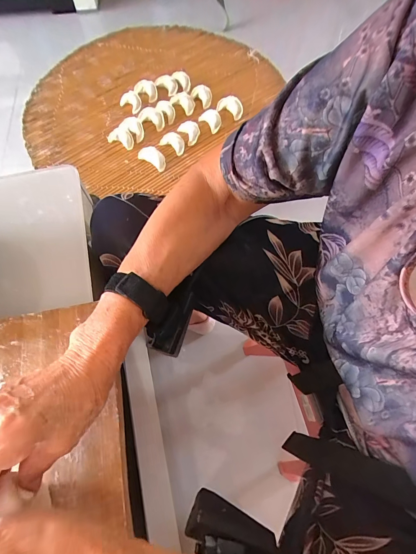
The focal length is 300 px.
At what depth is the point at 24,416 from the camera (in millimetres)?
198

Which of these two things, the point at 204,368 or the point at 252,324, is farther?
the point at 204,368

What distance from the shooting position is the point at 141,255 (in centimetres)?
28.8

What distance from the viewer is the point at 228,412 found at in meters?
0.688

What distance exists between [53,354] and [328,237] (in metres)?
0.301

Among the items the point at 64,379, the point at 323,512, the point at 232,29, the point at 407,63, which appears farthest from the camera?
the point at 232,29

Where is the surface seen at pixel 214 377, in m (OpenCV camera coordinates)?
(0.017, 0.242, 0.724)

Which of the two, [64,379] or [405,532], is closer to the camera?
[64,379]

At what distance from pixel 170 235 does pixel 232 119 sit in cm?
50.3

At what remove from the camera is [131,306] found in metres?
0.267

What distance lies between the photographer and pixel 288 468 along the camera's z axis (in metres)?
0.633

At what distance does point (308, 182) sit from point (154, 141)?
49.7 centimetres

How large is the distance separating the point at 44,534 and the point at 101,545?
0.118ft

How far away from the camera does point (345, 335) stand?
254mm

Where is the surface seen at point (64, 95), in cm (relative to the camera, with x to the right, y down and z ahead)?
(-36.7, -46.4, 77.2)

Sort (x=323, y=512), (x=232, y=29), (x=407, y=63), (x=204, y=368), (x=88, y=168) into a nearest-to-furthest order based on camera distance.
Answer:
(x=407, y=63) → (x=323, y=512) → (x=88, y=168) → (x=204, y=368) → (x=232, y=29)

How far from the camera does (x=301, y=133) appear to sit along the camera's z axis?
23.3cm

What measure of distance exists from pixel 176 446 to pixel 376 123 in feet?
2.158

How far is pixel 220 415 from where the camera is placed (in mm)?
683

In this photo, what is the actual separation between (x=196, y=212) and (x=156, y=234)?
4.5cm

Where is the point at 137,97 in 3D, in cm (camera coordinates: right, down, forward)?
(-17.2, -43.7, 73.3)

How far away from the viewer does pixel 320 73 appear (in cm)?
21.7

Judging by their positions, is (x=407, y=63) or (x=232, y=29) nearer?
(x=407, y=63)
